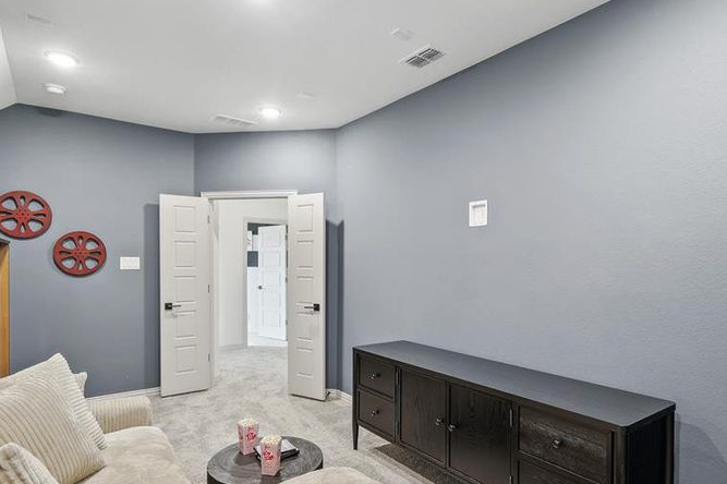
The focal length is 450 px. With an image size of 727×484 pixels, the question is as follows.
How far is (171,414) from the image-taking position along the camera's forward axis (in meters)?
3.97

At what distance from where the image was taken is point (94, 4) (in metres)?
2.56

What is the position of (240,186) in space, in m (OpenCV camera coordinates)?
(-1.31, -0.58, 4.91)

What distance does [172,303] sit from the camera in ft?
15.2

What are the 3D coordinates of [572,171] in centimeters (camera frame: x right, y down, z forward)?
(119, -39, 259)

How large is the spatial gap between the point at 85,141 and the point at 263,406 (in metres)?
3.07

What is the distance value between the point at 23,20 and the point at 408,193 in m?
2.73

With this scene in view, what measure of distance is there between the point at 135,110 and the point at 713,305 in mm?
4565

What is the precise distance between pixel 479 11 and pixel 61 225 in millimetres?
4051

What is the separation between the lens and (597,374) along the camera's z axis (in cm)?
238

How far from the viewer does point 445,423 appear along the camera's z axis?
101 inches

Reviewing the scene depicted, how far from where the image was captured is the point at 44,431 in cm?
160

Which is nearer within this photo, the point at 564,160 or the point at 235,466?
the point at 235,466

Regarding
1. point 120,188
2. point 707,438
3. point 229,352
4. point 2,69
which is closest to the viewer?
point 707,438

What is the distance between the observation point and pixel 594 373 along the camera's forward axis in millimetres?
2399

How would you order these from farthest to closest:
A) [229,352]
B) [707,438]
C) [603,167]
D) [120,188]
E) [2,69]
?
[229,352] → [120,188] → [2,69] → [603,167] → [707,438]

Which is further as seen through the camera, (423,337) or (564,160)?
(423,337)

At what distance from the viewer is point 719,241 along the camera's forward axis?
6.51 ft

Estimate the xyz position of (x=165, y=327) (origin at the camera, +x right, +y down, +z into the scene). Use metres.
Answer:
(-2.02, 0.88, 4.59)

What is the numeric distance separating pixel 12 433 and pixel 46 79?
309 centimetres

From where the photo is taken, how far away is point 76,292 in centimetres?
435

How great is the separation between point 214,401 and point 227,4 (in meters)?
3.45

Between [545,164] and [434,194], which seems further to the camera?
[434,194]
